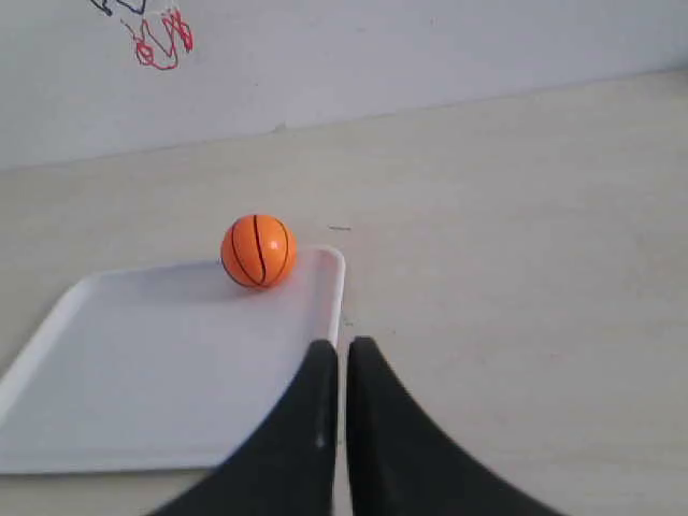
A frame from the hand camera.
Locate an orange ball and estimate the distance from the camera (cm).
(258, 251), 39.6 centimetres
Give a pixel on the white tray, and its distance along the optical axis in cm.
(108, 409), 36.5 centimetres
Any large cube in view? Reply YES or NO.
NO.
